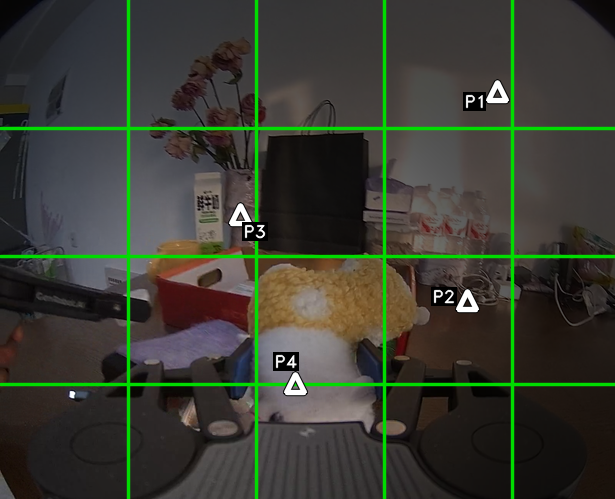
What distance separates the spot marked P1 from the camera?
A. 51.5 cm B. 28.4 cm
A.
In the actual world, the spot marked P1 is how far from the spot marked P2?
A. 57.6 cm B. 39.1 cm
A.
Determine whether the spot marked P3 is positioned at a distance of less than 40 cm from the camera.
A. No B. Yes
A.
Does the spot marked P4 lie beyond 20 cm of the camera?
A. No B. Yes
A.
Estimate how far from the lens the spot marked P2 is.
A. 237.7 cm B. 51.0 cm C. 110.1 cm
B.
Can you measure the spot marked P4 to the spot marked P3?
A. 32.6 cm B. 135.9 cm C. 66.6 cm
C.
